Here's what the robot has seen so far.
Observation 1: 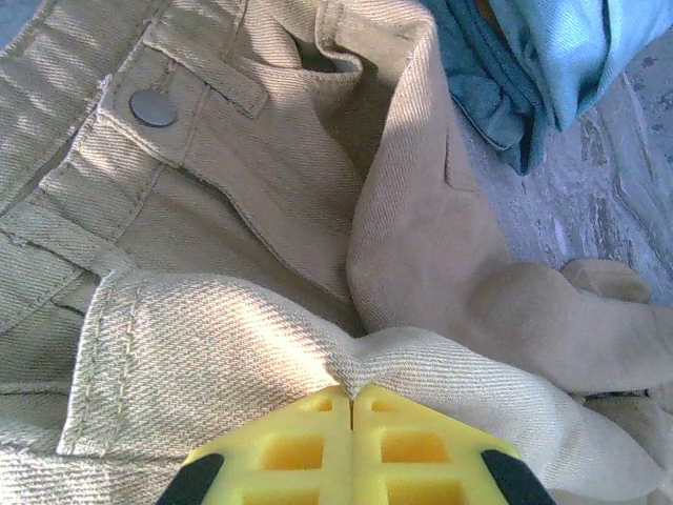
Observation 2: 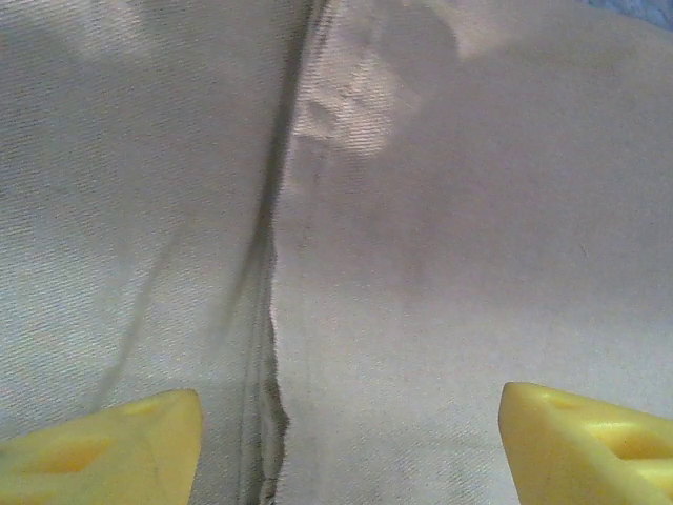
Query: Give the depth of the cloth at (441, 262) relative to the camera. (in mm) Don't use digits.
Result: one hundred eighty-four millimetres
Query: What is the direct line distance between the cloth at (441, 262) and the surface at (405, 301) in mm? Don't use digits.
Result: twenty-four millimetres
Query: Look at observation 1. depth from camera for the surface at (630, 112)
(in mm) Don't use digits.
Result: four hundred fifty-six millimetres
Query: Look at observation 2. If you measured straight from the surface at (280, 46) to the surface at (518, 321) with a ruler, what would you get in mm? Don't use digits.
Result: one hundred sixty-one millimetres
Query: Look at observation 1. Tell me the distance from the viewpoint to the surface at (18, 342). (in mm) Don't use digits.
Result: one hundred forty-one millimetres
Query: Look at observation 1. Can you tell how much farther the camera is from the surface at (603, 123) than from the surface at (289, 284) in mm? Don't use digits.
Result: two hundred twenty-five millimetres
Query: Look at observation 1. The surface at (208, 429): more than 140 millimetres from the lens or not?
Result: nope
